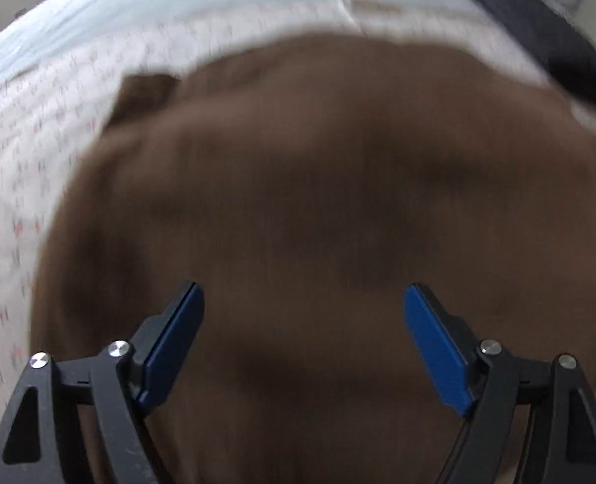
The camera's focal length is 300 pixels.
distance from the brown garment near (315, 204) to the surface at (245, 188) is roughly 0.043 metres
The camera is separated from the brown garment near (315, 204) by 0.167 metres.
Between the surface at (406, 99) and the surface at (428, 274), the one that lies farther from the camera is the surface at (406, 99).
Measured from the camera, the surface at (186, 325) is 0.098 metres away.
